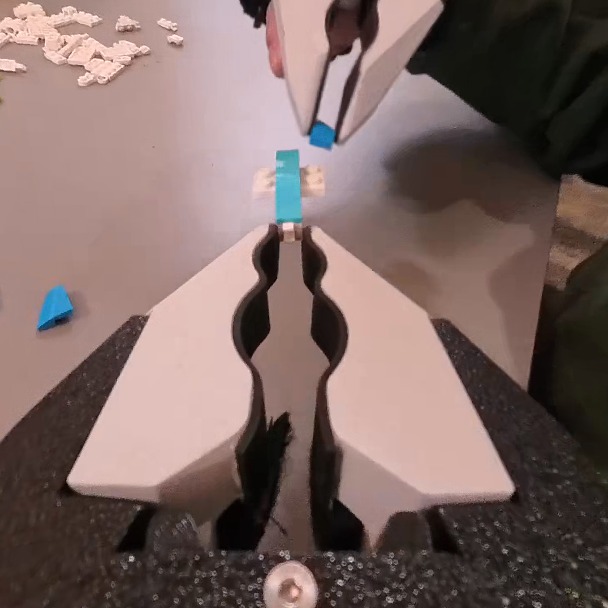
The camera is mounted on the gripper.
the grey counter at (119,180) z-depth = 261 millimetres
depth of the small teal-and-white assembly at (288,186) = 141 millimetres
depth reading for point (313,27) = 151 millimetres
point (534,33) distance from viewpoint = 263 millimetres
